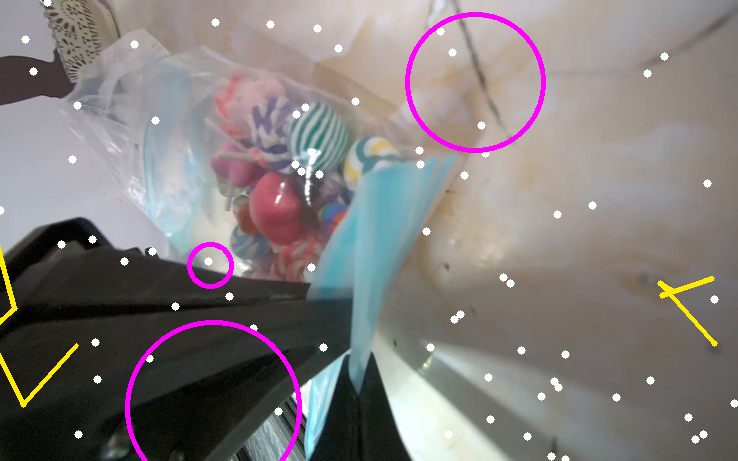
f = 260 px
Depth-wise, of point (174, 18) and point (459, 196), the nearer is point (459, 196).
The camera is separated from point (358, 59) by 8cm.
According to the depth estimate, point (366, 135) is 8cm from the camera.
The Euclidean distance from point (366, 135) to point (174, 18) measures 19cm.
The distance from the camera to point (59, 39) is 30cm.
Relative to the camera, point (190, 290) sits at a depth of 7cm.
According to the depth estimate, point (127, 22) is 28cm from the camera.
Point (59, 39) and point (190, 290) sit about 43cm from each other.
